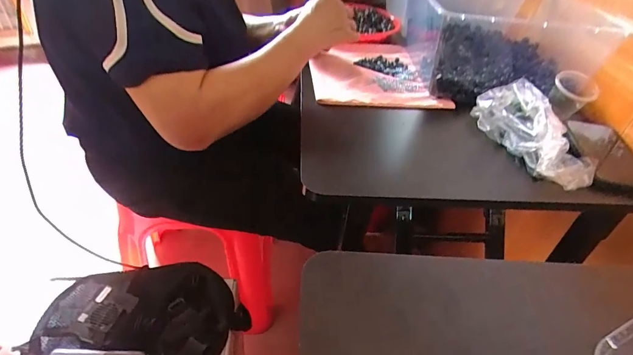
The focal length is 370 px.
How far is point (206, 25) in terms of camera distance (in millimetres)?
527

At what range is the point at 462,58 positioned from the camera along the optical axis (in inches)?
28.55

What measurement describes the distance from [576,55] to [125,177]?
36.11 inches

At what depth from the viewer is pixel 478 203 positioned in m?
0.473

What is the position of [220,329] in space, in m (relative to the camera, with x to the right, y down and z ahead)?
(-0.153, 0.243, 0.594)

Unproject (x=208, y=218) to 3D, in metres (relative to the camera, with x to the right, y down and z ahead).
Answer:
(-0.220, 0.084, 0.758)

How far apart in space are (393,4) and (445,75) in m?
0.441

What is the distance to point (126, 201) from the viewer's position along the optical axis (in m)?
0.742

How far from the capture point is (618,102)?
59.6cm

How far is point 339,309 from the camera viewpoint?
13.13 inches

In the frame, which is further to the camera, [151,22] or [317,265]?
[151,22]

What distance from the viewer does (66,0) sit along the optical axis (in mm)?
497

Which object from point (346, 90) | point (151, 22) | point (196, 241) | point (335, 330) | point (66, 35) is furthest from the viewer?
point (196, 241)

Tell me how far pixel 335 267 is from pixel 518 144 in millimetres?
327

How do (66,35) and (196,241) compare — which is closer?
(66,35)

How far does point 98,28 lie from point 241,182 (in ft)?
1.041

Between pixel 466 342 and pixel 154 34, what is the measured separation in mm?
504

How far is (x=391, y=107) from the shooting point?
0.636 meters

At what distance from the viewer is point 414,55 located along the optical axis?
0.790 metres

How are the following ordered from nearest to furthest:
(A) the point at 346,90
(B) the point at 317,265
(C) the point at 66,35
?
(B) the point at 317,265, (C) the point at 66,35, (A) the point at 346,90

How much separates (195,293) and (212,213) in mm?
186

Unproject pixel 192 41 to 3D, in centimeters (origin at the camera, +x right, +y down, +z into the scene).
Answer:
(-17.5, -19.2, 52.4)

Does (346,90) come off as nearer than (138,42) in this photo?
No
